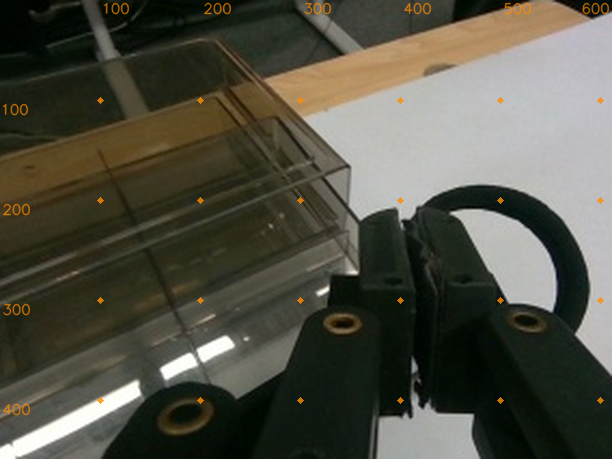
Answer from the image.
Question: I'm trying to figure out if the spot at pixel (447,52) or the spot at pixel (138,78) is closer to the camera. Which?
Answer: spot at pixel (138,78)

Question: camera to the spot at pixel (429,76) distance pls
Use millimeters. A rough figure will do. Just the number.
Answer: 422

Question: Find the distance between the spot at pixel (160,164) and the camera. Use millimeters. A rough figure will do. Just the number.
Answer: 282

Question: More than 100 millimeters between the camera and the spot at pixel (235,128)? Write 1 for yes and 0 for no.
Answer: 1

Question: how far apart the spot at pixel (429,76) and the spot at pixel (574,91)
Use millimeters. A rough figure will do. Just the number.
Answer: 133

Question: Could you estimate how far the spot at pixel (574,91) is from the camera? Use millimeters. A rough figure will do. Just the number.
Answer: 401

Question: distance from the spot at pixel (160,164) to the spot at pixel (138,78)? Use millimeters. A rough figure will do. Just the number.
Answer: 48

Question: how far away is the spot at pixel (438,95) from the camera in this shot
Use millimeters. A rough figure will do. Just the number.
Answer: 402

